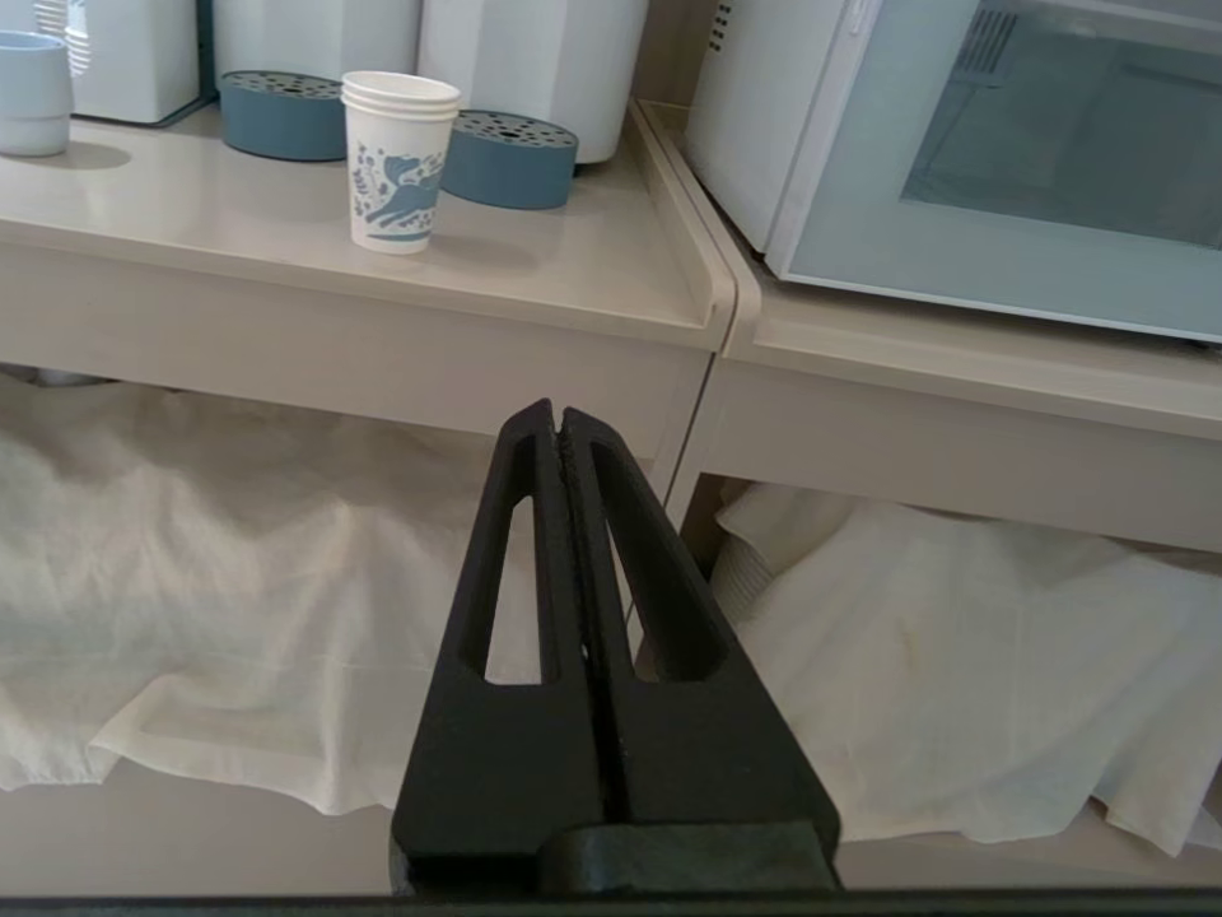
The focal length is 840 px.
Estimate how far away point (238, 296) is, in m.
0.53
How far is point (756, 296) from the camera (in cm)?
51.0
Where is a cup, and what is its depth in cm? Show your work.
Location: (399, 162)
Edges: (365, 249), (405, 73)
Apparent span = √((405 − 365)² + (249 − 73)²) = 180 px
Physical span ≈ 11.4 cm
Distance from the camera = focal length × physical span ÷ apparent span = 840 × 11.4 ÷ 180 = 53.2 cm
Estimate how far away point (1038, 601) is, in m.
0.76
